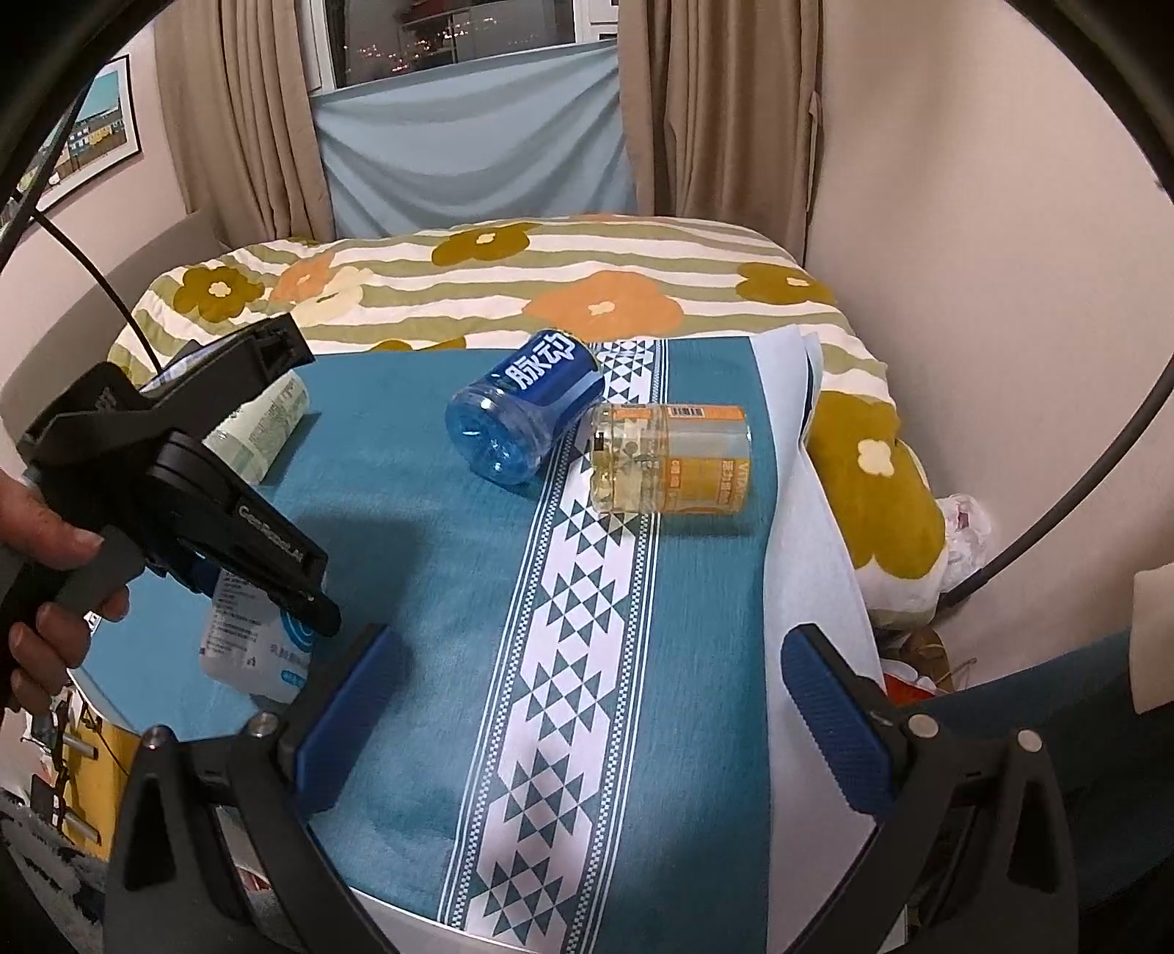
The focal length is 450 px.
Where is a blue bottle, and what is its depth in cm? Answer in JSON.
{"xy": [503, 422], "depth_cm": 20.7}
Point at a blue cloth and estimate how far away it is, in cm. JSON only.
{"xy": [515, 133], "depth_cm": 93.5}
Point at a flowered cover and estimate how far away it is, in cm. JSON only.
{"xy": [593, 276], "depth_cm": 73.5}
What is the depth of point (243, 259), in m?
0.89
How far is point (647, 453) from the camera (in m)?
0.19
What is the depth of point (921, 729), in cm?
5.9
